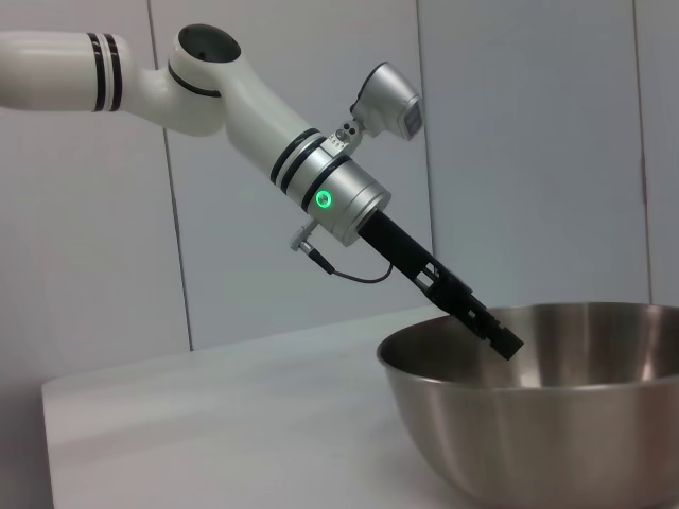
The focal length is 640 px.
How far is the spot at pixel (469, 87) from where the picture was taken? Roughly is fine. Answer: Approximately 90 centimetres.
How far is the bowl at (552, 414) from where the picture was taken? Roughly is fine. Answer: Approximately 32 centimetres.
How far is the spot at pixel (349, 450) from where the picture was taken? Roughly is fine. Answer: Approximately 49 centimetres.
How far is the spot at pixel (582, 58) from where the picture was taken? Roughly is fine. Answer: Approximately 73 centimetres.
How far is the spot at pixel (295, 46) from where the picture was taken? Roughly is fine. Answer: Approximately 90 centimetres.
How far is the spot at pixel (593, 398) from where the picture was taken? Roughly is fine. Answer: Approximately 31 centimetres.
